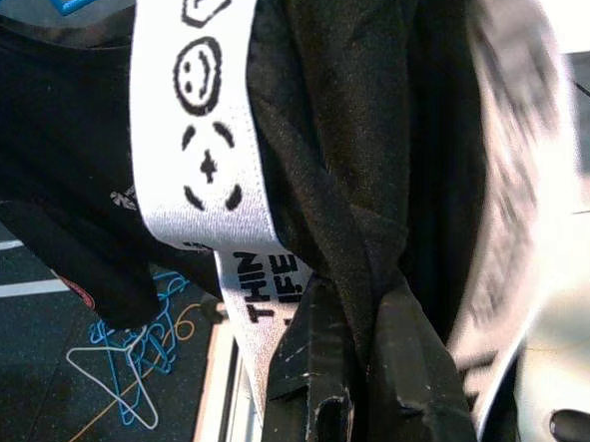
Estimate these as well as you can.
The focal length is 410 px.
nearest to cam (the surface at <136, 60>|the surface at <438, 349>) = the surface at <438, 349>
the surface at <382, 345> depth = 6.9 cm
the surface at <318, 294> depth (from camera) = 7.8 cm
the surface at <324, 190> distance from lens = 7.8 cm
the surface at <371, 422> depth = 6.5 cm
